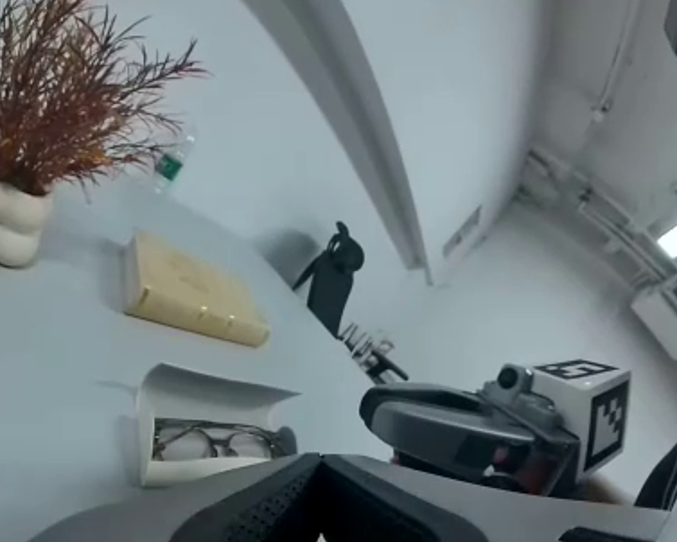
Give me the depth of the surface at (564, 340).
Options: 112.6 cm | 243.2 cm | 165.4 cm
243.2 cm
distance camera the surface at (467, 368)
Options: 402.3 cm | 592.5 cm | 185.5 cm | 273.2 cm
273.2 cm
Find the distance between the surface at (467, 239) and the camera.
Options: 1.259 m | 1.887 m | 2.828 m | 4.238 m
2.828 m
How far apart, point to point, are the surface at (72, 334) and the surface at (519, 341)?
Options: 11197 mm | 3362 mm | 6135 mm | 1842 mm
3362 mm
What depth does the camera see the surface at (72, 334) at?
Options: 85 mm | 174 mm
174 mm
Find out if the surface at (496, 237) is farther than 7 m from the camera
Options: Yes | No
No
